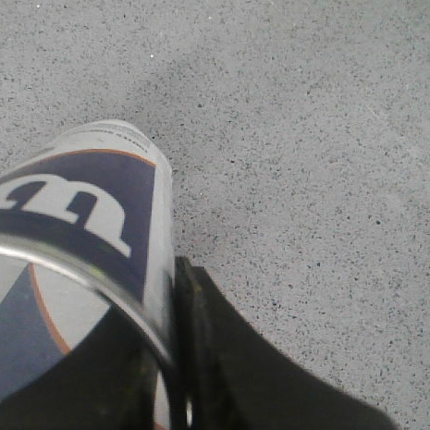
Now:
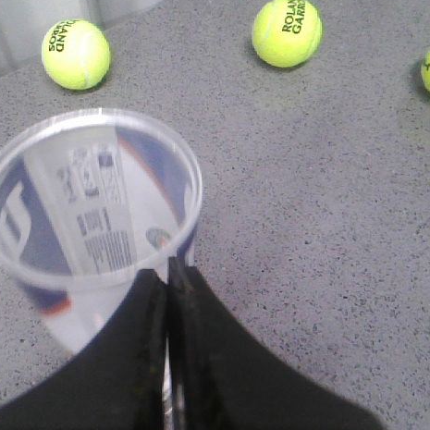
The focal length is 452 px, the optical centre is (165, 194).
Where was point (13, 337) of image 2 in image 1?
out of view
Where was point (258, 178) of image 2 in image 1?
[152, 29]
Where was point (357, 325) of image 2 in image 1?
[241, 188]
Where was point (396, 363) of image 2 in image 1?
[272, 222]
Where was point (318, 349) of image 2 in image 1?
[203, 212]
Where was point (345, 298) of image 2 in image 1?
[232, 162]
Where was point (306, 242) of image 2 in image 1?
[199, 105]
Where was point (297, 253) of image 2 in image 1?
[189, 117]
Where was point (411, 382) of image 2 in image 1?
[283, 237]
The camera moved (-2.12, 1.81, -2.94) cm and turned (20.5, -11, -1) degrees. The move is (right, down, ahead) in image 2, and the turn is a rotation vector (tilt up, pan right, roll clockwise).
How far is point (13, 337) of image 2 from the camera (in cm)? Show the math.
Match in image 1: out of view, so can't triangulate
Depth by eye ≈ 33.8 cm
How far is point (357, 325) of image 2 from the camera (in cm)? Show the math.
Match in image 1: (241, 188)
Lens distortion: small
Corrected for the turn = (241, 188) rotated by (-20.5, 11, 1) degrees = (342, 364)
Parallax in y = 364 - 325 = 39 px
Pixels from centre = 364 - 194 = 170 px
Depth = (focal length · move down - pixels from centre · move ahead) / parallax = (452 · 1.81 - 170 · (-2.94)) / 39 = (818.12 - (-499.8)) / 39 = 1317.92 / 39 = 33.8 cm
